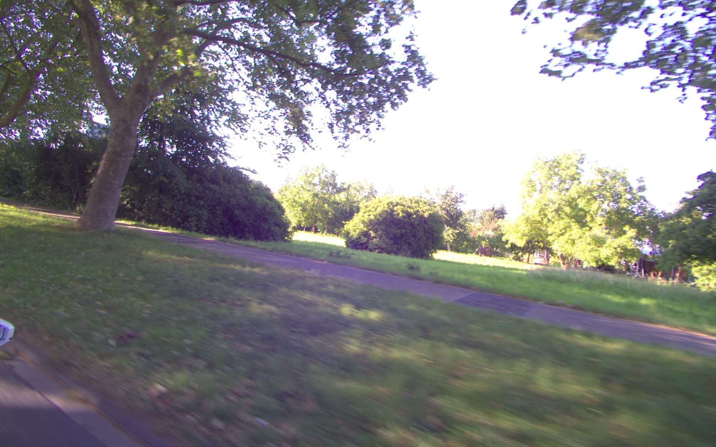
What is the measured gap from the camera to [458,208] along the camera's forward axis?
54.6m

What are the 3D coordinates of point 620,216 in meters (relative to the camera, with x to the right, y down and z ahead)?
(26.35, -1.60, 37.19)

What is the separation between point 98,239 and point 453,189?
166 ft

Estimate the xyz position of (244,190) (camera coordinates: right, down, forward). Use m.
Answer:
(-8.43, -3.07, 26.99)

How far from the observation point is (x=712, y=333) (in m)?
7.39

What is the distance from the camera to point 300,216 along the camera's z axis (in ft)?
203

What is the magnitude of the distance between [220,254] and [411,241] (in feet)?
83.0

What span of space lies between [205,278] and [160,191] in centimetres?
2249

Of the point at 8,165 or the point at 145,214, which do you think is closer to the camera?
the point at 145,214

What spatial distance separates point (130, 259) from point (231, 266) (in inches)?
85.1

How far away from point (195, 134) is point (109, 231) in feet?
45.8

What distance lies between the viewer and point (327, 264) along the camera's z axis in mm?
11852

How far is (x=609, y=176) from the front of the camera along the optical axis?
37321 mm

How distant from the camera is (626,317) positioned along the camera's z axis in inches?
322

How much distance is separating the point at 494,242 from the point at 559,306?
48638 millimetres

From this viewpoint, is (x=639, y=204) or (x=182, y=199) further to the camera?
(x=639, y=204)

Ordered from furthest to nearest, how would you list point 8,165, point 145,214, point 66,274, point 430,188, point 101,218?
1. point 430,188
2. point 8,165
3. point 145,214
4. point 101,218
5. point 66,274

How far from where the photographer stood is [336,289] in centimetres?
715

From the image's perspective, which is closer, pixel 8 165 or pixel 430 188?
pixel 8 165

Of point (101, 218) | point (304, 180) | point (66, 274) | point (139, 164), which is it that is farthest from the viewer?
point (304, 180)

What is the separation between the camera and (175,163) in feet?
93.6

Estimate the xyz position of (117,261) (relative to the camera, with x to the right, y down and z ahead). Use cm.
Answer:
(-494, 55, 750)

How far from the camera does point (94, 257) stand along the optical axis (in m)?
7.61
